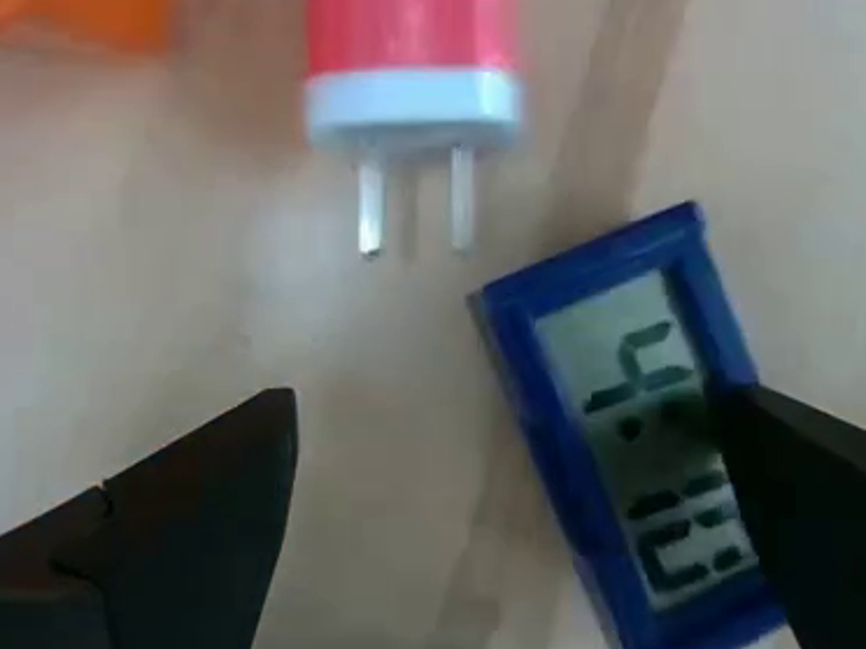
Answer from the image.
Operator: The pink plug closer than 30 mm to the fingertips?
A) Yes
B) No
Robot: B) No
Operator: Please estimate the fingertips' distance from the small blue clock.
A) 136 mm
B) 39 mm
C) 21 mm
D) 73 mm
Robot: C) 21 mm
